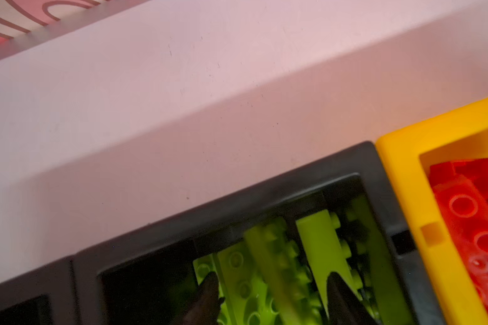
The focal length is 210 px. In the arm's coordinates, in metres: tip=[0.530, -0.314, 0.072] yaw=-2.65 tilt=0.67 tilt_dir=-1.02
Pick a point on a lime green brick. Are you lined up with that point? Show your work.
Lime green brick: pixel (288, 278)
Where the gripper would land if lowered vertically: (272, 274)
Offset right in the picture ≈ 0.008 m
Offset up in the picture ≈ -0.002 m
Picture right, in the arm's axes = (cos(yaw), sin(yaw)) = (cos(-2.65), sin(-2.65)) = (-0.882, -0.472)
Picture up, in the arm's axes = (-sin(yaw), cos(yaw)) = (0.472, -0.882)
Move = offset right * picture right + offset up * picture up = 0.008 * (-0.882, -0.472) + (-0.002) * (0.472, -0.882) = (-0.008, -0.002) m
Target = tip + move = (0.530, -0.314) + (-0.008, -0.002) = (0.522, -0.316) m
Distance to move = sqrt((-0.008)^2 + (-0.002)^2) = 0.008 m
Lined up (within 0.02 m)? 0.008 < 0.02, so yes
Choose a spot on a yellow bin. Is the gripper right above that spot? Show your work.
Yellow bin: pixel (443, 133)
Where the gripper would land if lowered vertically: (272, 274)
Offset right in the picture ≈ 0.063 m
Offset up in the picture ≈ 0.057 m
Picture right, in the arm's axes = (cos(yaw), sin(yaw)) = (cos(-2.65), sin(-2.65)) = (-0.882, -0.472)
Picture up, in the arm's axes = (-sin(yaw), cos(yaw)) = (0.472, -0.882)
Move = offset right * picture right + offset up * picture up = 0.063 * (-0.882, -0.472) + 0.057 * (0.472, -0.882) = (-0.029, -0.080) m
Target = tip + move = (0.530, -0.314) + (-0.029, -0.080) = (0.501, -0.394) m
Distance to move = sqrt((-0.029)^2 + (-0.080)^2) = 0.085 m
Lined up (within 0.02 m)? 0.085 >= 0.02, so no
